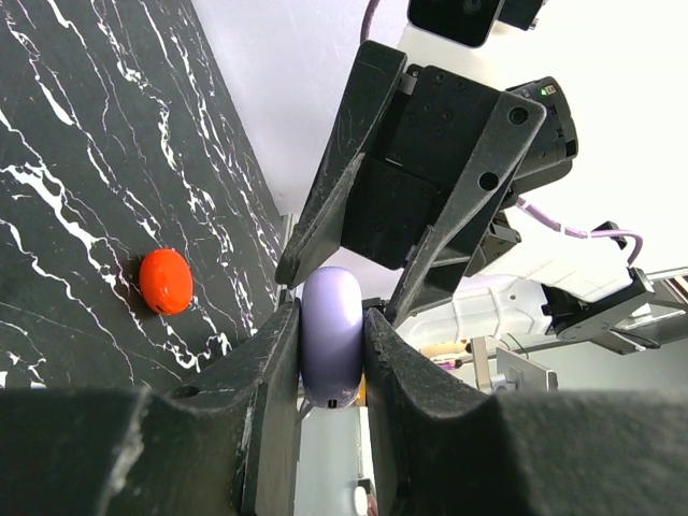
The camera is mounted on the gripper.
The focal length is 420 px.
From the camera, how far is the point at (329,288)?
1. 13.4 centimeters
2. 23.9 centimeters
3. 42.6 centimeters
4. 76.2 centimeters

1

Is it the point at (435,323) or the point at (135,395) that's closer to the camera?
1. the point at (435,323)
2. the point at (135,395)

2

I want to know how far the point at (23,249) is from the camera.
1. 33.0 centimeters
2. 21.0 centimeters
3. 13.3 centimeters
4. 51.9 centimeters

2

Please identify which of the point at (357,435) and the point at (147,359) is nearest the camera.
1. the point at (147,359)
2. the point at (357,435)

1

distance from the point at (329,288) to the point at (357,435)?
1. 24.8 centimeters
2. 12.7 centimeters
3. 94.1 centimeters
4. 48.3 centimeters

3

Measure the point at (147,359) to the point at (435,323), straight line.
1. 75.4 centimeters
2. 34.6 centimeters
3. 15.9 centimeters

2

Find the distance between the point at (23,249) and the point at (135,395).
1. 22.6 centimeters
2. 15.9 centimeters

1

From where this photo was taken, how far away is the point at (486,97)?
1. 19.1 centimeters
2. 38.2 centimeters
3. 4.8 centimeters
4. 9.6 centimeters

1

